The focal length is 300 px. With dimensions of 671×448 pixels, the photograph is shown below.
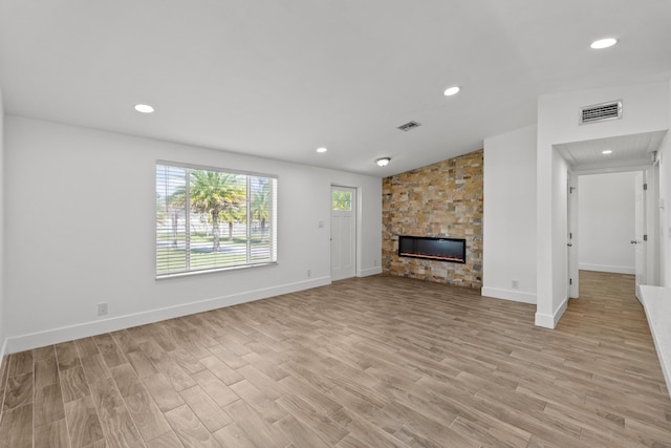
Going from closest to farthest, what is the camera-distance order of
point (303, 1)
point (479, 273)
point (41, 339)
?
point (303, 1), point (41, 339), point (479, 273)

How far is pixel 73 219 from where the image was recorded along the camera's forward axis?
3.33 meters

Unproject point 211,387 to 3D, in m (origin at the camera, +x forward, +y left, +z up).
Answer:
(2.40, 0.98, -1.29)

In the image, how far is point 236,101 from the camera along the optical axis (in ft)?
10.2

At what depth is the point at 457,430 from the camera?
1.91 m

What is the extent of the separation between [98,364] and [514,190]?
19.2 feet

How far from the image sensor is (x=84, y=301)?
3402 mm

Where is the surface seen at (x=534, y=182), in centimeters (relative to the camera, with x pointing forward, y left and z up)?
(477, -311, 66)

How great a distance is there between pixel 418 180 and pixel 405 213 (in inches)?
31.4

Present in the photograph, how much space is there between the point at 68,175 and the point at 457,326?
4.79m

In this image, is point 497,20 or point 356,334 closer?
point 497,20

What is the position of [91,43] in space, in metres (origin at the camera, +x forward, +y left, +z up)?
(2.10, 1.68, 1.24)

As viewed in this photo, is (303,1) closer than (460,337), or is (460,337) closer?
(303,1)

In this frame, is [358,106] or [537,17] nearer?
[537,17]

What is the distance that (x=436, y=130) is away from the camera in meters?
4.50

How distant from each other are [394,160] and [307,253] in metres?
2.47

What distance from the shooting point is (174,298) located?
4105 millimetres

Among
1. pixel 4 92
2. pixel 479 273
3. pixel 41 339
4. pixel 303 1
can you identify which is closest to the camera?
pixel 303 1

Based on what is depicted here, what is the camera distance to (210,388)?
2.39 m

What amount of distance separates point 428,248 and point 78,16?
6198 millimetres

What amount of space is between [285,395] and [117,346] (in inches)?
81.5

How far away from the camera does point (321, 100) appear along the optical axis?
3.27 metres

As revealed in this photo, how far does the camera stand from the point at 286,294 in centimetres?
540
